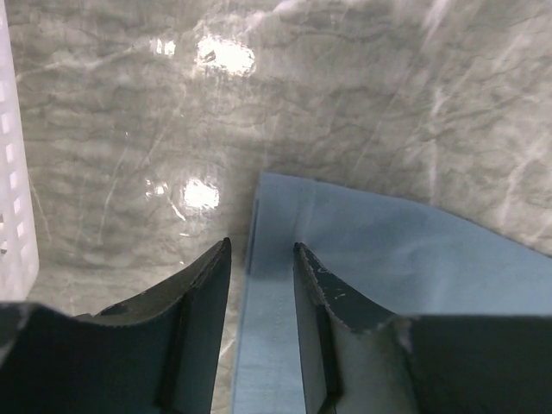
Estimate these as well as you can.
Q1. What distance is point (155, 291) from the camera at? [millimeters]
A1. Close to 89 mm.

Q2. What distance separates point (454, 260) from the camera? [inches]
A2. 6 in, roughly.

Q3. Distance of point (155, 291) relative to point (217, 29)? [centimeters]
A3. Just about 9 cm.

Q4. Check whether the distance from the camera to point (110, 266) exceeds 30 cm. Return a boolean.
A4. False

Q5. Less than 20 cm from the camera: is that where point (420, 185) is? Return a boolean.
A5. True

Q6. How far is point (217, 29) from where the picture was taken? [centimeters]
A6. I'd say 12 cm.

